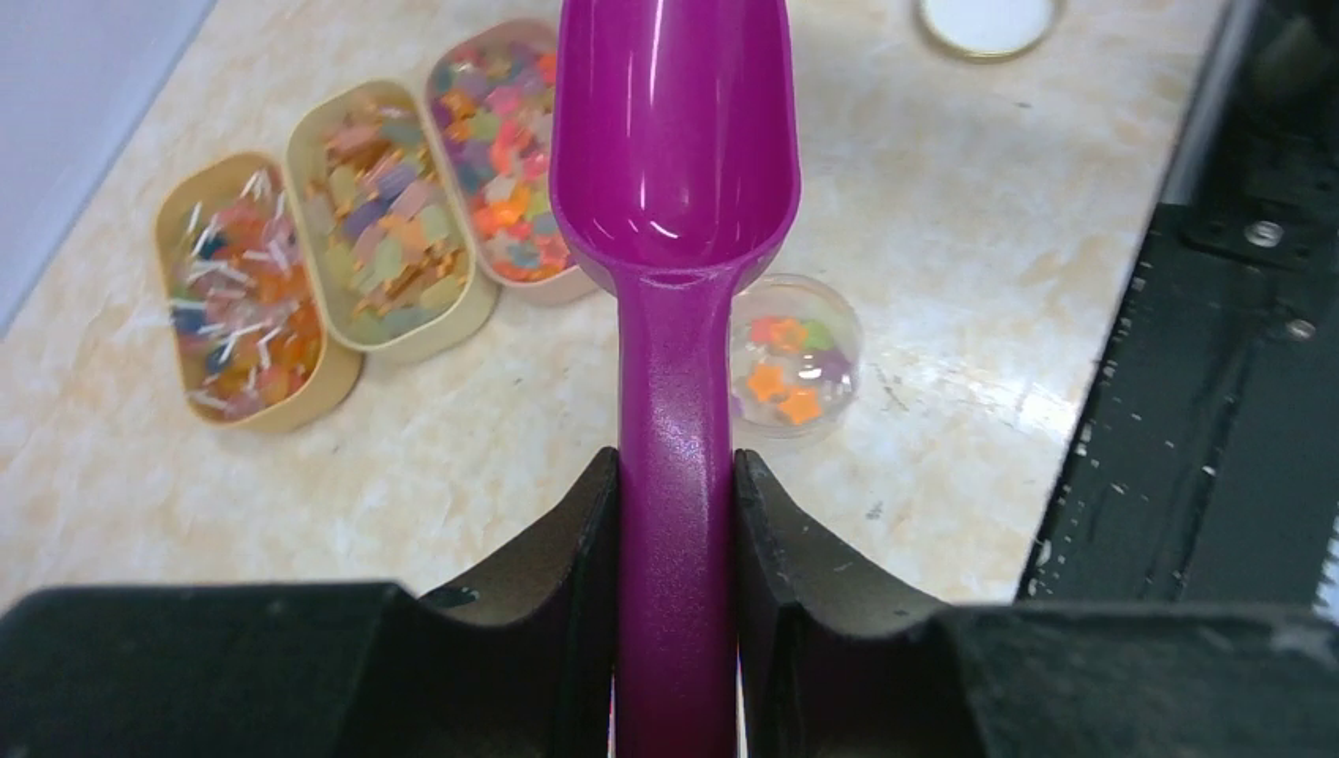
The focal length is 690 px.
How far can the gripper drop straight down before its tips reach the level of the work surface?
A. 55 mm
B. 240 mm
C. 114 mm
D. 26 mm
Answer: B. 240 mm
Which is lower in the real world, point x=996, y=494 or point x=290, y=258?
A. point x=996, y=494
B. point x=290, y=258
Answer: A. point x=996, y=494
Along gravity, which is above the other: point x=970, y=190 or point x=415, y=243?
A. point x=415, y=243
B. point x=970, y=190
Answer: A. point x=415, y=243
